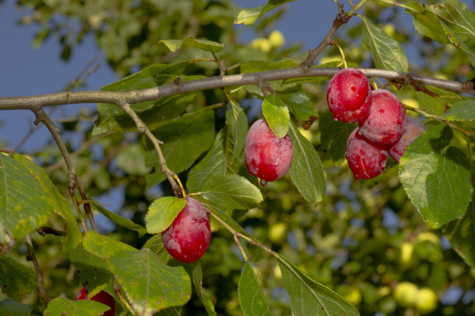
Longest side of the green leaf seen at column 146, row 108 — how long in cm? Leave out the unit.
9.6
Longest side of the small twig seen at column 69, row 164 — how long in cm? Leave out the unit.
8.4
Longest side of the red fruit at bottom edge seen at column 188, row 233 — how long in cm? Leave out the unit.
3.6
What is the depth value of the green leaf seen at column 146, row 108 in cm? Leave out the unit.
53.6
